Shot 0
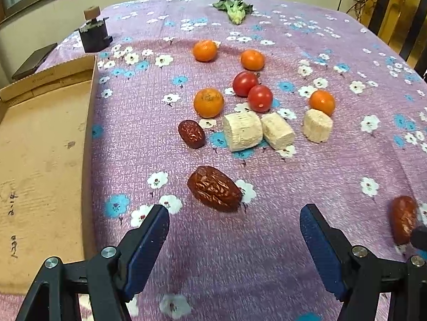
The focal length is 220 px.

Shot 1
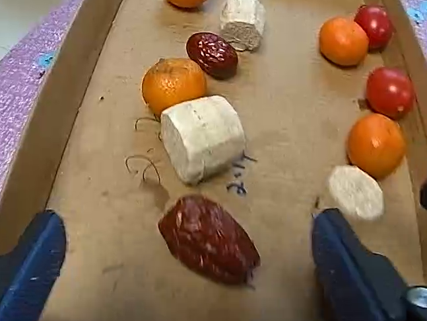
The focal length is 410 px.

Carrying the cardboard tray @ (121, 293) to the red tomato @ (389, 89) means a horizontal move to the right in the frame.
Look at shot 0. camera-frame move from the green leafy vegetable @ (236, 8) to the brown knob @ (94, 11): 0.272 meters to the left, 0.077 meters down and 0.159 meters back
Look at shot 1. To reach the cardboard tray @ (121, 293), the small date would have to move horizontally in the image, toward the left.
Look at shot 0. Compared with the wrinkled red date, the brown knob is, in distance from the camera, farther.
